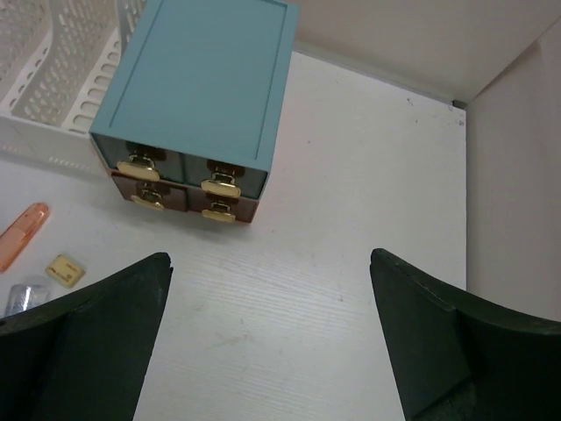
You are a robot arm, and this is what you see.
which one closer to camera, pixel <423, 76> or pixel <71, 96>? Pixel <71, 96> is closer.
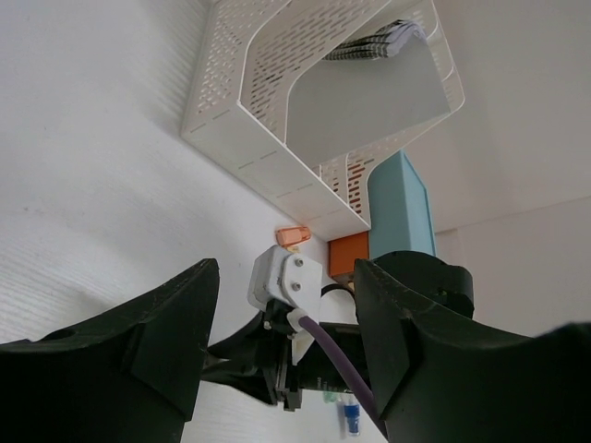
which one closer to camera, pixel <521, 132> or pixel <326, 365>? Pixel <326, 365> is closer.
